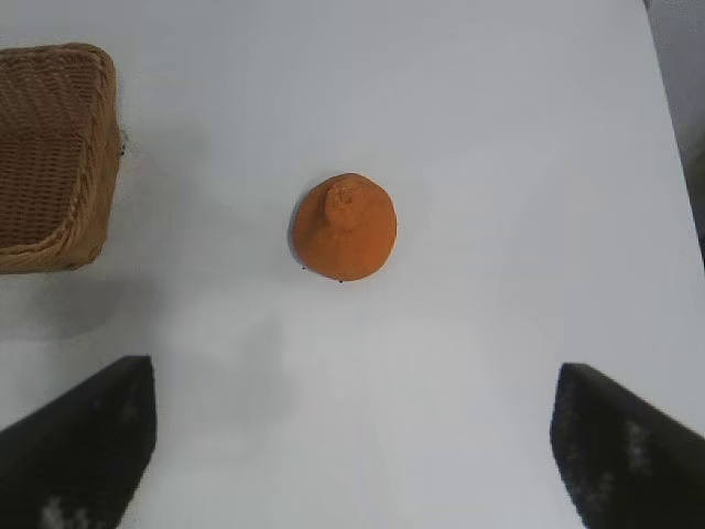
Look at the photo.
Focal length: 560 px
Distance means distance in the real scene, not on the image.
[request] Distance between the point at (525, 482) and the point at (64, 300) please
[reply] 13.6 inches or so.
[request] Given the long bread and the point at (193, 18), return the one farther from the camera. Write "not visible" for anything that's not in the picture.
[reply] not visible
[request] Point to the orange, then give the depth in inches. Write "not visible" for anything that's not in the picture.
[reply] (345, 226), 14.6 inches
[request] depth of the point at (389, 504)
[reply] It's about 14.6 inches away.
